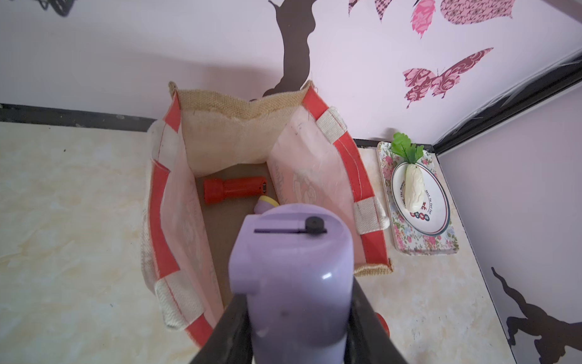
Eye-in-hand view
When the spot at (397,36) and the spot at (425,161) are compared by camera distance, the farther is the spot at (425,161).
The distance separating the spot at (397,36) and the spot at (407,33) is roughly 17mm.
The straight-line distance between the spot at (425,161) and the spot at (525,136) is 242mm.
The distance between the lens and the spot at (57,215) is 329mm.
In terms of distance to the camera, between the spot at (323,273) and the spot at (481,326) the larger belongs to the spot at (481,326).
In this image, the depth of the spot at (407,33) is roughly 365mm.
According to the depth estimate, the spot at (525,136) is 561mm from the camera.
